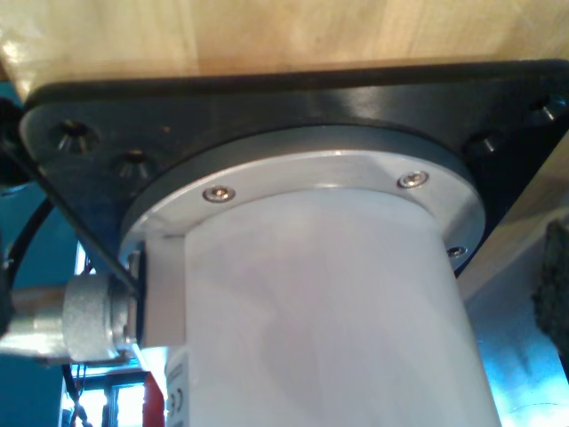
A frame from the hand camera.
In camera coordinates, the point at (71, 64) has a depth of 5 inches.
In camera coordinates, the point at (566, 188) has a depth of 8 inches.
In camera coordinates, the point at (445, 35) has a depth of 5 inches.
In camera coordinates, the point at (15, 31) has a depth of 4 inches.
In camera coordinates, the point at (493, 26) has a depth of 5 inches.
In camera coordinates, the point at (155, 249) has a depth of 6 inches.
